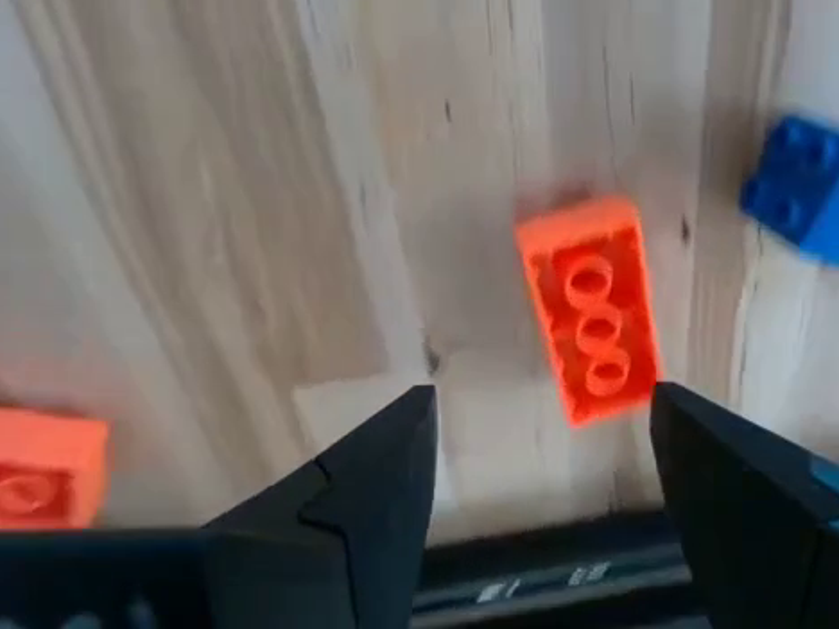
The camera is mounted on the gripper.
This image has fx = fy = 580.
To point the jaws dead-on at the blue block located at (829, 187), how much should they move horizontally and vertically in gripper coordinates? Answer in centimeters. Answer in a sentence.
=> To center the blue block located at (829, 187) on the tool axis, the gripper moves 7.5 cm right and 3.3 cm up.
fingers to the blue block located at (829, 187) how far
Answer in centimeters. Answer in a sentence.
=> The gap from the gripper tips to the blue block located at (829, 187) is around 9.7 cm.
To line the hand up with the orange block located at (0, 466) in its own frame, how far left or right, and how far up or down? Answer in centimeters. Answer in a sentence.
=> The in-plane displacement from the gripper axis to the orange block located at (0, 466) amounts to 15.3 cm left and 4.6 cm down.
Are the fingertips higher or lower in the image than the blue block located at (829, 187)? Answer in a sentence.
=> In the image, the fingertips appear lower than the blue block located at (829, 187).
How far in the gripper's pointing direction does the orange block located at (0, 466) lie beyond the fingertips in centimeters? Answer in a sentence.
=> Measured along the approach axis, the fingertips are short of the orange block located at (0, 466) by 4.3 cm.
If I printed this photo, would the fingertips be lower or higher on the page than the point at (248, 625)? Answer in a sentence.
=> In the photo, the fingertips appear higher than the point at (248, 625).
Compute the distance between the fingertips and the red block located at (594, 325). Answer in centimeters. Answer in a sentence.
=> Measured at the fingertips, my distance to the red block located at (594, 325) is 6.5 cm.
